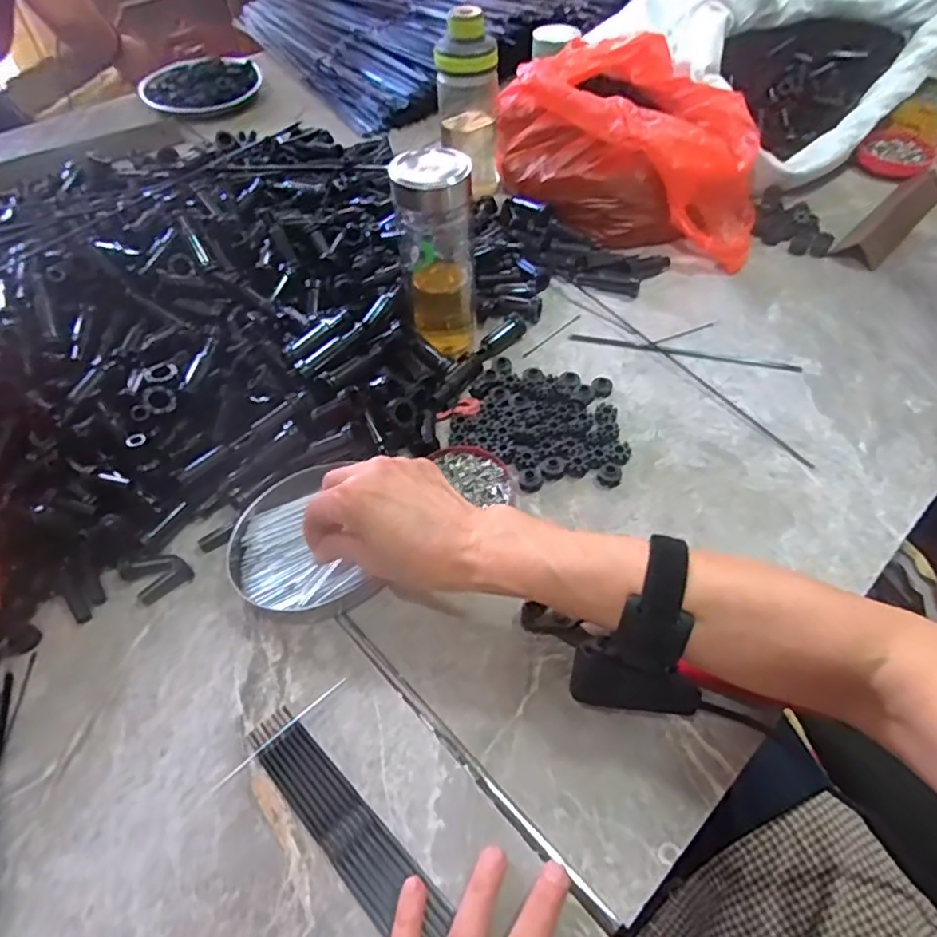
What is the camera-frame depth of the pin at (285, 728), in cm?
38.1
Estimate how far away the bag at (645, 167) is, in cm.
71.8
